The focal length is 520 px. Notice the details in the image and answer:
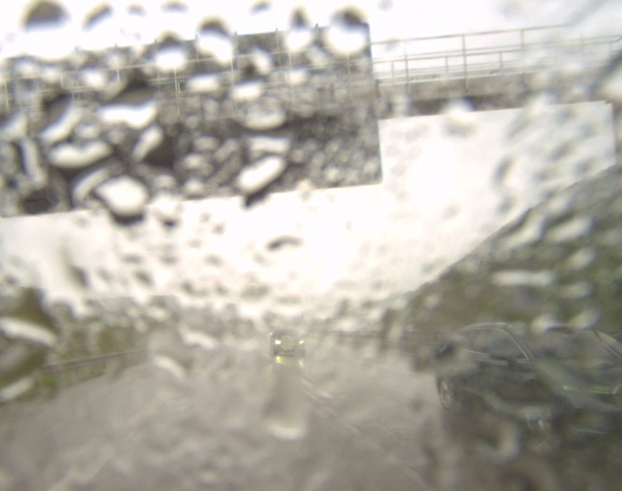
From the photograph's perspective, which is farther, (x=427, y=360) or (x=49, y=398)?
(x=49, y=398)

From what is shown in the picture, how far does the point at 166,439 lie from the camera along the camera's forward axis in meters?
6.18

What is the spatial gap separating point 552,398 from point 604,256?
75987mm

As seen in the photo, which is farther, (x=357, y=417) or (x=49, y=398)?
(x=49, y=398)

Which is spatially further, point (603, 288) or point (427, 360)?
point (603, 288)

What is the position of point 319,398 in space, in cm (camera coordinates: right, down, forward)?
(11, 361, 1207)

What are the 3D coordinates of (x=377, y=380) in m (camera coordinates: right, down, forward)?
(1.70, 3.71, 14.36)

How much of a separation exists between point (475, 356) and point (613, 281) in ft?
176

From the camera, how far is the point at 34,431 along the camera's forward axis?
8.06 metres

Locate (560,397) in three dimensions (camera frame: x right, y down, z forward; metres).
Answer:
(3.83, 2.47, 8.82)

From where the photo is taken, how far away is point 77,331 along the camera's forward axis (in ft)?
115

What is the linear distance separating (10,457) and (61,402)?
18.9ft

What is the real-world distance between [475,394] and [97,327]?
3962 cm

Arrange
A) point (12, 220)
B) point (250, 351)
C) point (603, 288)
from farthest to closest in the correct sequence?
point (603, 288), point (12, 220), point (250, 351)

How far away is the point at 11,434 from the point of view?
780 centimetres

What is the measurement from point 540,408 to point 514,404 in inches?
14.7

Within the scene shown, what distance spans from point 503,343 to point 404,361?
1.99m

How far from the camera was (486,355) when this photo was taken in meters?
9.32

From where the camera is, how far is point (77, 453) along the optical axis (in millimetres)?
6588

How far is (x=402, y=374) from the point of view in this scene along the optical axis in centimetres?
1176

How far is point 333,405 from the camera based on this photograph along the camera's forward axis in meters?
11.1

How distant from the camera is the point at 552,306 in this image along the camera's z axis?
64940mm

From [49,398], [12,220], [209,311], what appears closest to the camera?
[209,311]
